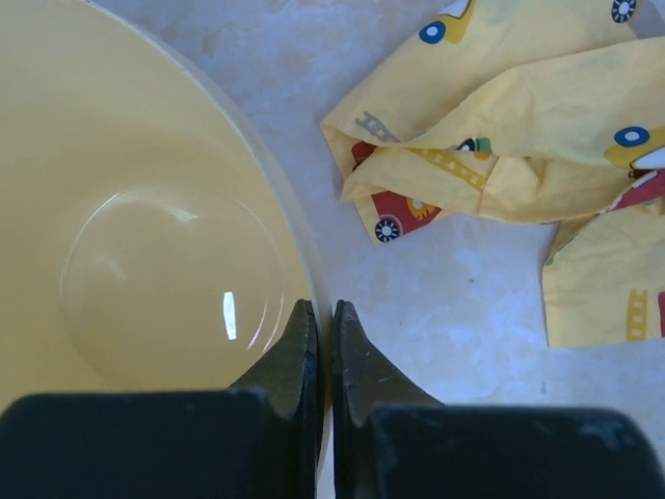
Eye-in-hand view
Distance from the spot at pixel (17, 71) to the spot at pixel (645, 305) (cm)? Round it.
Approx. 40 cm

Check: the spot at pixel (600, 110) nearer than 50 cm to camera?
Yes

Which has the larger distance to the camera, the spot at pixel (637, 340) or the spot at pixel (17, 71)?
The spot at pixel (637, 340)

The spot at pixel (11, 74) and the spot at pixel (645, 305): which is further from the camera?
The spot at pixel (645, 305)

